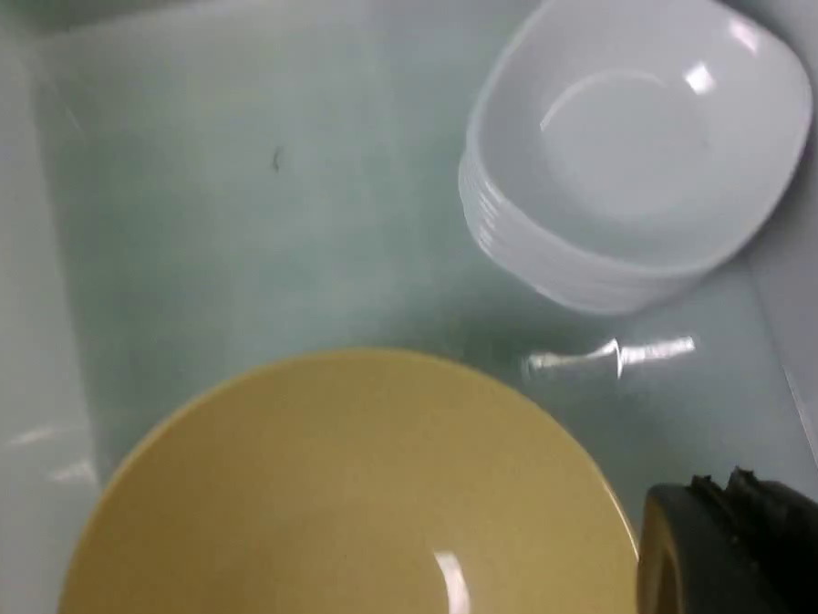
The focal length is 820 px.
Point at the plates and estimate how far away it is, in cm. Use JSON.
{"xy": [632, 145], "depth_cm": 35.1}
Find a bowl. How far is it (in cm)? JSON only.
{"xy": [332, 511], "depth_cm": 35.9}
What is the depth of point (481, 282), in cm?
41.6
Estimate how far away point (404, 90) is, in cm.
43.5
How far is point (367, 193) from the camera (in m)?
0.426
